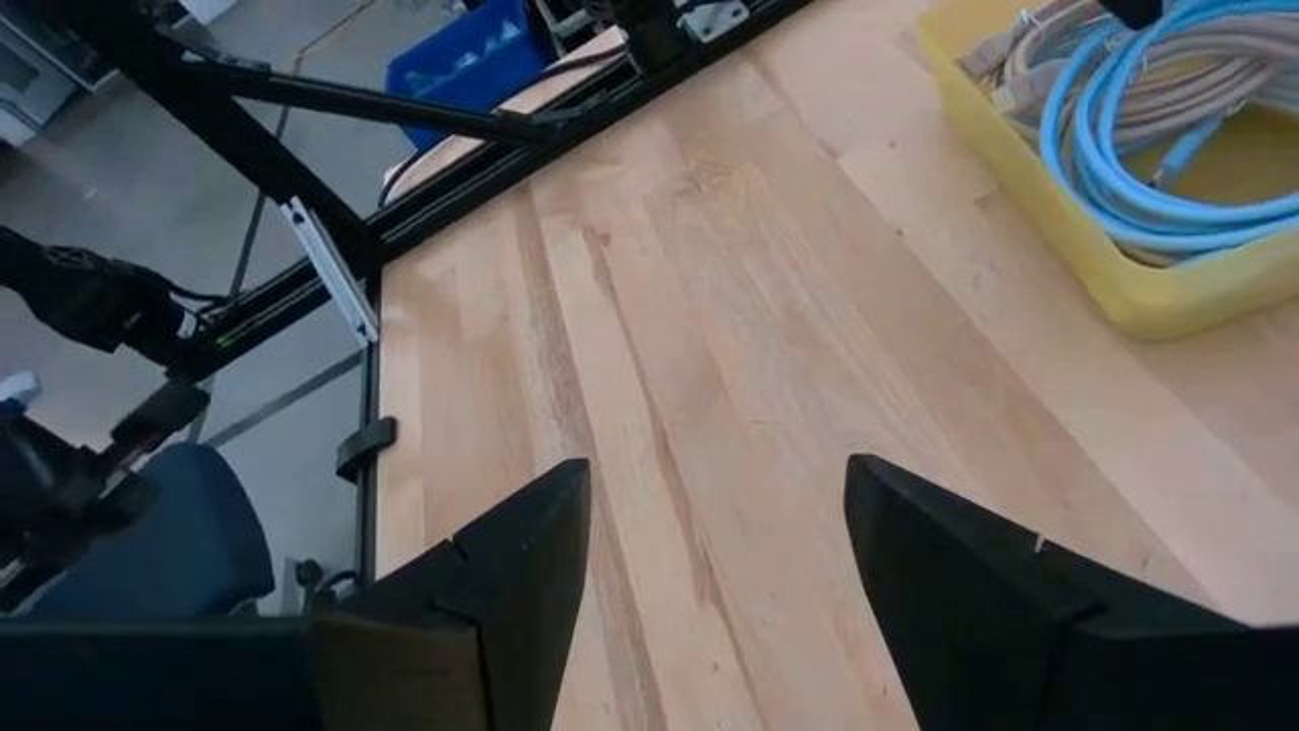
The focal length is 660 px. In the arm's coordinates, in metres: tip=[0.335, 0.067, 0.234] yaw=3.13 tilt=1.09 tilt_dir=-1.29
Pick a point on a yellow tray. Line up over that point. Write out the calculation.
Yellow tray: at (1161, 303)
Going straight down, the gripper lands at: (947, 722)
Offset right in the picture: about 0.139 m
Offset up in the picture: about 0.156 m
Picture right, in the arm's axes = (cos(yaw), sin(yaw)) = (cos(3.13), sin(3.13)) = (-1.000, 0.012)
Picture up, in the arm's axes = (-sin(yaw), cos(yaw)) = (-0.012, -1.000)
Move = offset right * picture right + offset up * picture up = 0.139 * (-1.000, 0.012) + 0.156 * (-0.012, -1.000) = (-0.141, -0.154) m
Goal = tip + move = (0.335, 0.067) + (-0.141, -0.154) = (0.194, -0.087) m
Distance to move = sqrt((-0.141)^2 + (-0.154)^2) = 0.209 m
Lined up to begin with (within 0.02 m)? 0.209 >= 0.02, so no
